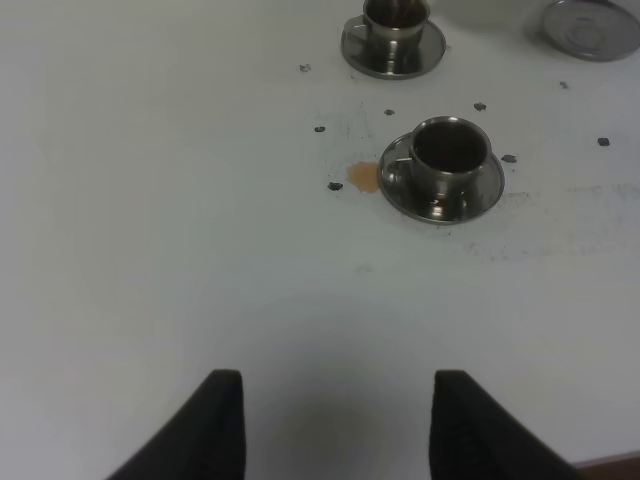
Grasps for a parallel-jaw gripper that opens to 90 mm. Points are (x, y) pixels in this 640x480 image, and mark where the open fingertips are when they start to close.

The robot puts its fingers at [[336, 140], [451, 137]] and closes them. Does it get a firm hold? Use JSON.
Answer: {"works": false, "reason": "slips"}

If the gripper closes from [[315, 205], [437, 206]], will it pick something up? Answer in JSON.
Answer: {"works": false, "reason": "finger_hits_object"}

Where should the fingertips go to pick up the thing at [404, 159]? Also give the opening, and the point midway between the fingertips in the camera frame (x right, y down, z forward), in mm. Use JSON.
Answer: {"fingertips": [[377, 152], [498, 163]], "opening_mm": 89, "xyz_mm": [84, -64, 453]}

